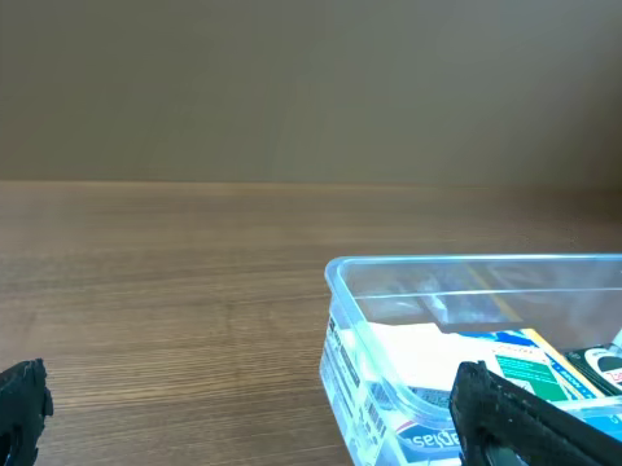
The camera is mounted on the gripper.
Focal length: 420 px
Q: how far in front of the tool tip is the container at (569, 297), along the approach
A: 21.2 centimeters.
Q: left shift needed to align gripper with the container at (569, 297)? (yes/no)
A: No.
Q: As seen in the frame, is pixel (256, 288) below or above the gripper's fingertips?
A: Above.
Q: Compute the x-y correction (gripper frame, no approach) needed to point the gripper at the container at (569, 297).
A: Right 25.9 centimeters; down 12.3 centimeters.
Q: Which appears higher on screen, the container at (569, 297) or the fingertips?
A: The container at (569, 297).
